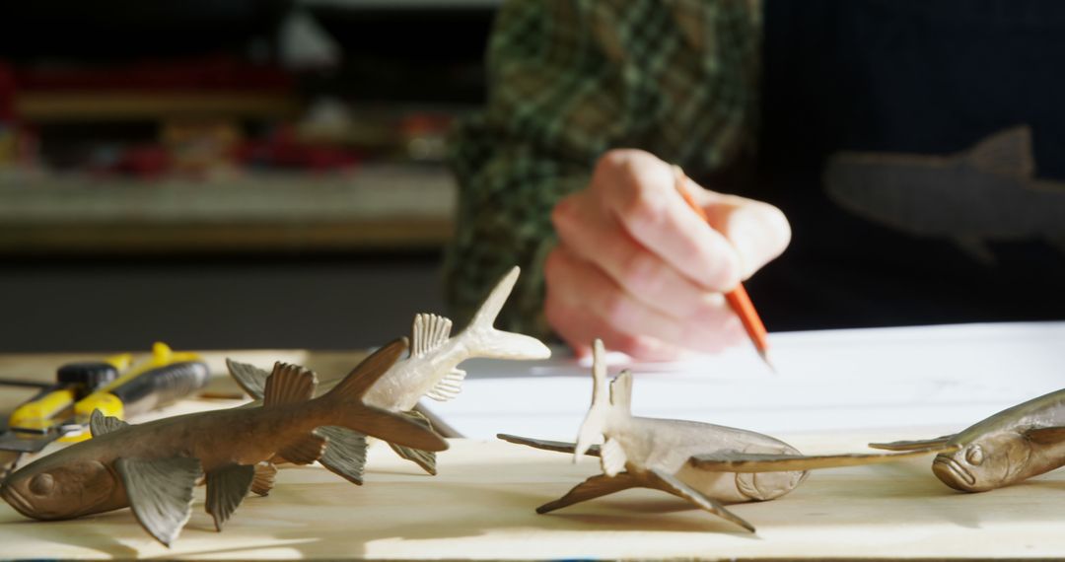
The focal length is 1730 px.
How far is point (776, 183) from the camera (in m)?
1.07
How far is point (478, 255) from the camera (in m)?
1.05
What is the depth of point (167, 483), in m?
0.53
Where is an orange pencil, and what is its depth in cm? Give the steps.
Position in the image: (740, 291)
Opposite edges: (675, 165), (775, 370)
Span in the image = √((775 - 675)² + (370 - 165)²) = 228 px
Actual span ≈ 9.5 cm
Depth = focal length · actual span / span in the image = 1730 · 9.5 / 228 = 72.1 cm
